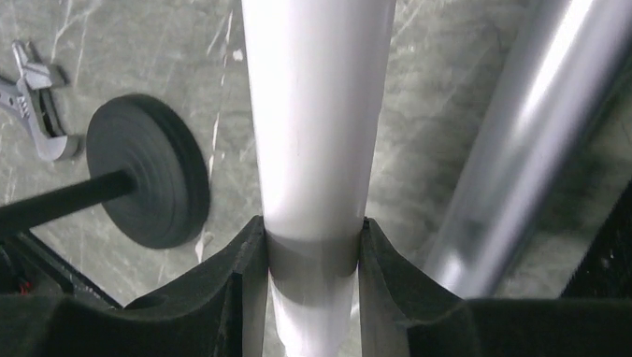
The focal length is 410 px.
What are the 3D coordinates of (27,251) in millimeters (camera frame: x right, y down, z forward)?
(-299, 76, 430)

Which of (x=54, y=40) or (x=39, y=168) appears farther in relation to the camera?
(x=39, y=168)

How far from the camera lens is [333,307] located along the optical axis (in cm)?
14.3

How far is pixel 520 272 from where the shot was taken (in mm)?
174

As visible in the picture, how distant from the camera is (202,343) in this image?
0.07m

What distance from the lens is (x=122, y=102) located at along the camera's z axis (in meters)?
0.27

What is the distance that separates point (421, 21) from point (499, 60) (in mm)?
36

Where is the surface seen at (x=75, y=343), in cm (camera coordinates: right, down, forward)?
(-2.3, 1.6, 4.0)

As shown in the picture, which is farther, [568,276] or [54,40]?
[54,40]

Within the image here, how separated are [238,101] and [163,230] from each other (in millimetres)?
108

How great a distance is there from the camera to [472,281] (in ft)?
0.52

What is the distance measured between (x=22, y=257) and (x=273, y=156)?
44.3 centimetres

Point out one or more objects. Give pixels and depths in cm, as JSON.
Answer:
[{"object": "white shaft", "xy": [316, 92], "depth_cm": 8.9}, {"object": "silver microphone", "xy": [526, 120], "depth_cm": 12.9}]

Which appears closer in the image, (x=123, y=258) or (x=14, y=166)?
(x=123, y=258)

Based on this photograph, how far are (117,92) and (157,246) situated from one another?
11.1 cm

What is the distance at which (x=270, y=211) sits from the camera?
118 millimetres

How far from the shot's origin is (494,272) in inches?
6.09

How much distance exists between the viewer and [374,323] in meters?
0.08
